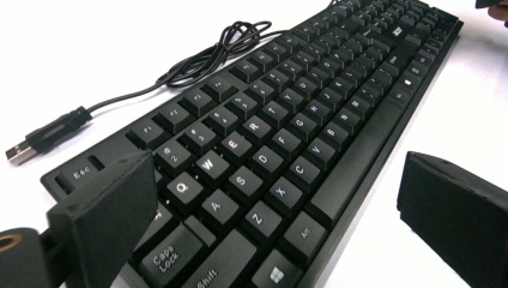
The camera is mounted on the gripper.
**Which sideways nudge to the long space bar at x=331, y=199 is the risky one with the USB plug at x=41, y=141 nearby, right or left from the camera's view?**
Left

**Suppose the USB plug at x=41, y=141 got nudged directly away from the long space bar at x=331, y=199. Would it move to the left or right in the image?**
Left

